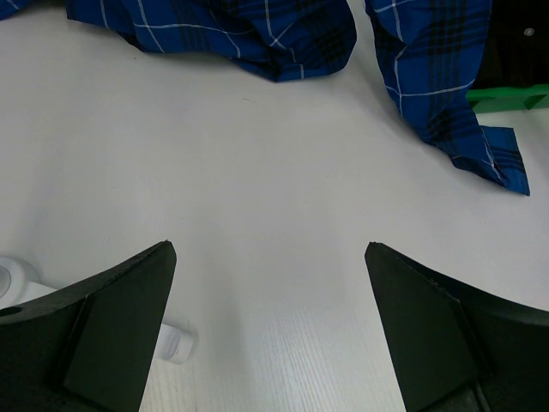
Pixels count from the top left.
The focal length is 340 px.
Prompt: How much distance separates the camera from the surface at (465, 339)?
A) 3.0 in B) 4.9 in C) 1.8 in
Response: A

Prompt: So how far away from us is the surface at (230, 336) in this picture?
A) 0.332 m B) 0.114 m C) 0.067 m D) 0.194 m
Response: A

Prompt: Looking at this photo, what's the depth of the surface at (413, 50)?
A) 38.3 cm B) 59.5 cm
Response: A

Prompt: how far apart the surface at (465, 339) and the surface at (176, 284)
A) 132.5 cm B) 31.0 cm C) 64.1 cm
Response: B

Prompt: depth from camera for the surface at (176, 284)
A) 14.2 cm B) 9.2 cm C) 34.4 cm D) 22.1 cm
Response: C

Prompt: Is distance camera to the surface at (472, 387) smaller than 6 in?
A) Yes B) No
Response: A

